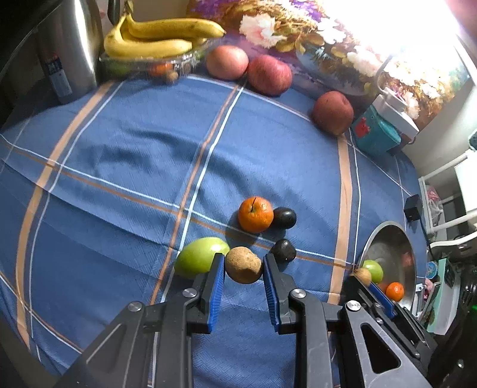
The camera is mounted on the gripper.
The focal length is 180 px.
Q1. Does the tan round fruit at (242, 263) measure less than 1 centimetre from side to side? Reply YES or NO.
A1. NO

Q2. In this image, which is closer: the tan round fruit at (242, 263) or the steel bowl at (388, 245)?
A2. tan round fruit

Q3. what is distance of the brown fruit at (333, 113) to the camera
(Unit: centimetres) Leave out the unit.
A3. 24.6

